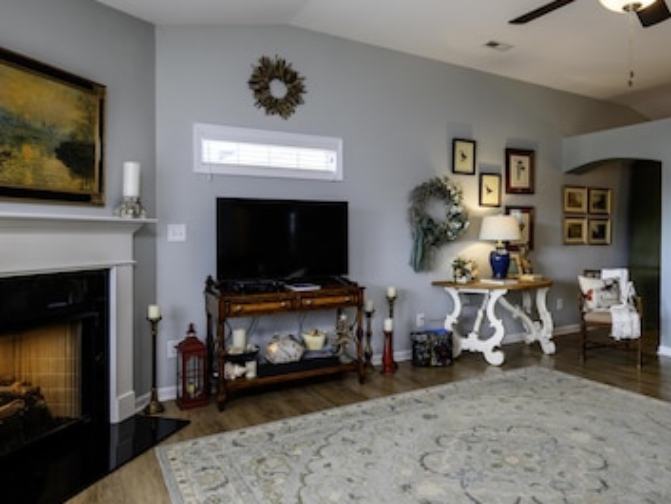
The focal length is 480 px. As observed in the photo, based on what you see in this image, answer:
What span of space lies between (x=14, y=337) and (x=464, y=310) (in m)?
3.68

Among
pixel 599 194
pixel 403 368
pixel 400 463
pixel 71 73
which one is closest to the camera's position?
pixel 400 463

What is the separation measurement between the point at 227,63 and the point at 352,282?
197 centimetres

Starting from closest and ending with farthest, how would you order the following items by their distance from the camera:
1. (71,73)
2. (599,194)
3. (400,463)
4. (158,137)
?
(400,463), (71,73), (158,137), (599,194)

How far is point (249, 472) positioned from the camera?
2.46m

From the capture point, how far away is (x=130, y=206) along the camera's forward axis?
10.4 feet

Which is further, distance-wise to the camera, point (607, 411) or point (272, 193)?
point (272, 193)

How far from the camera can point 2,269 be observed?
2.53 metres

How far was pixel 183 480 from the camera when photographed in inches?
95.6

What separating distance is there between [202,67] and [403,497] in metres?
3.14

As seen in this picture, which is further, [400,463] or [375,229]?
[375,229]

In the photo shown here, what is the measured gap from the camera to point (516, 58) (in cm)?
445

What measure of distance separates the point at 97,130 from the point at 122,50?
1.96ft

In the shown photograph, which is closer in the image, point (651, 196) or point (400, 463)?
point (400, 463)

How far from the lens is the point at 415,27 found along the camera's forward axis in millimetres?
3843

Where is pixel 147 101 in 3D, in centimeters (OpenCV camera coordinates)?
(-130, -106, 344)

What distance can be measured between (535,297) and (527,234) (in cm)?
69

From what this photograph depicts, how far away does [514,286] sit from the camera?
4272mm

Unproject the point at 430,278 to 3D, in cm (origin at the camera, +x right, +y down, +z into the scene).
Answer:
(94, 25, 465)

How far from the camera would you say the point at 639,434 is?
8.89 ft

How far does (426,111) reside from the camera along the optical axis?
15.1 feet

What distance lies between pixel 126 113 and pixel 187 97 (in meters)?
0.47

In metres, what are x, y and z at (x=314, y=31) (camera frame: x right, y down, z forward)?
(-0.16, -1.85, 4.01)
